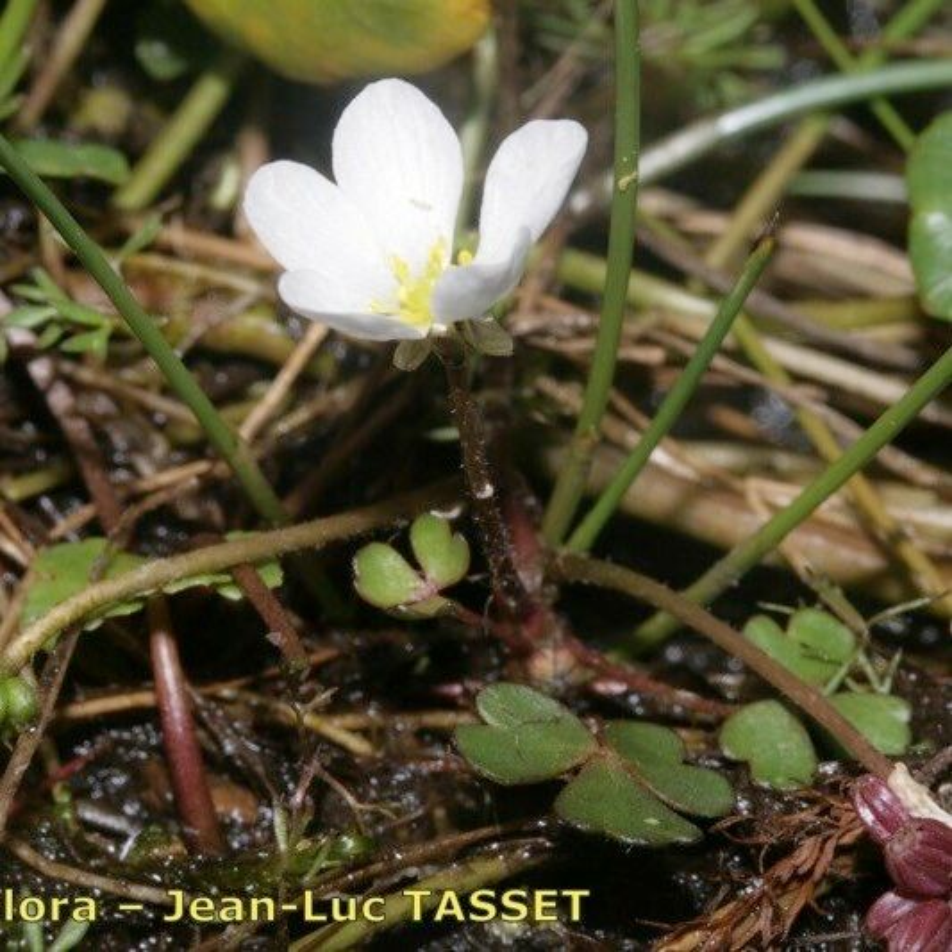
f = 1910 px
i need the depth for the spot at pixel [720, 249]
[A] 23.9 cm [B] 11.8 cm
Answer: B
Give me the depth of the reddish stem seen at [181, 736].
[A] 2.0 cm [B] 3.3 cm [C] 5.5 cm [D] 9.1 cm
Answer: D
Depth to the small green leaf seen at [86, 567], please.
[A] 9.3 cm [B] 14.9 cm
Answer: A
